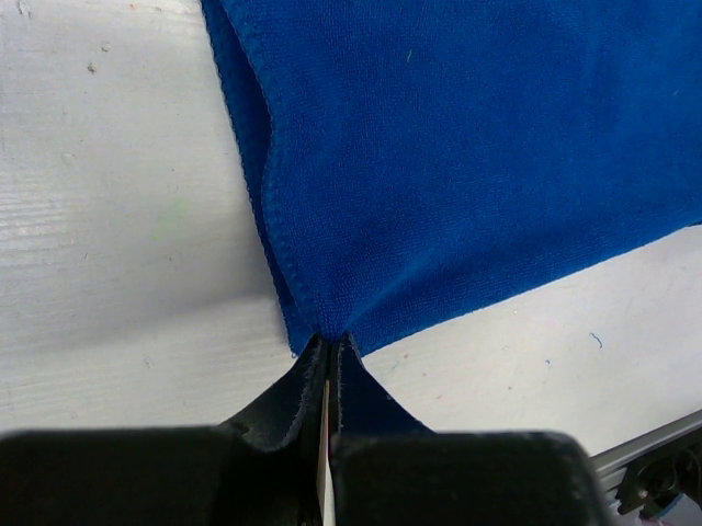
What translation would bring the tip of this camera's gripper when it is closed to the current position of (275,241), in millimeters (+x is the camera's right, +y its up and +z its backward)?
(-22, 33, -7)

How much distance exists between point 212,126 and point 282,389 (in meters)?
0.091

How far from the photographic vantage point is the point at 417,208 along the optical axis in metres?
0.176

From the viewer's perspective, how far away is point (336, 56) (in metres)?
0.143

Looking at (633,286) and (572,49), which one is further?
(633,286)

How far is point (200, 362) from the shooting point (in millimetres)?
173

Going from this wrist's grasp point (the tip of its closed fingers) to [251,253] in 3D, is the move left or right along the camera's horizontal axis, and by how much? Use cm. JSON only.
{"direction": "left", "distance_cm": 3.2}

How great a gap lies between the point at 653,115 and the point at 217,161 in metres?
0.216

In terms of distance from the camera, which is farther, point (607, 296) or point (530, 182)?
point (607, 296)

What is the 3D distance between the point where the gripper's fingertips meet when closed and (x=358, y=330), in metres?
0.030

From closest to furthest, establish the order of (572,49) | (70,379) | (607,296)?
1. (70,379)
2. (572,49)
3. (607,296)

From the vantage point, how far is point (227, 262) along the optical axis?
0.161 metres

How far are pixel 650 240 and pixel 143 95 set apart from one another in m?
0.266

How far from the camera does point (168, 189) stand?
0.142 meters

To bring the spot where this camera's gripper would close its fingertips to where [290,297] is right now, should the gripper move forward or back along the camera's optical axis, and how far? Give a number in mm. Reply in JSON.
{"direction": "forward", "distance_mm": 23}

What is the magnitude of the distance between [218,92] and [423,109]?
7.5 centimetres

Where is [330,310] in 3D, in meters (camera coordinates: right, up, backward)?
(-0.010, -0.017, -0.160)

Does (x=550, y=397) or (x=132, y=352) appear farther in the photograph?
(x=550, y=397)

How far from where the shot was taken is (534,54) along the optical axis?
0.172 meters

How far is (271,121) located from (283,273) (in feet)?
0.177

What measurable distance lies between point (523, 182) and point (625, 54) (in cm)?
7.6

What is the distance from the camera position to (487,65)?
166 mm

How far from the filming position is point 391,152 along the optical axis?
16.4 centimetres

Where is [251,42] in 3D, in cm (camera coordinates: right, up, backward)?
(-3.2, 6.8, -12.9)

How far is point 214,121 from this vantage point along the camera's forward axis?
139mm

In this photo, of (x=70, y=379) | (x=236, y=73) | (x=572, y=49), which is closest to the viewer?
(x=236, y=73)

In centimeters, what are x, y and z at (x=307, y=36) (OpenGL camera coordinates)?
(-1.6, 7.4, -13.7)
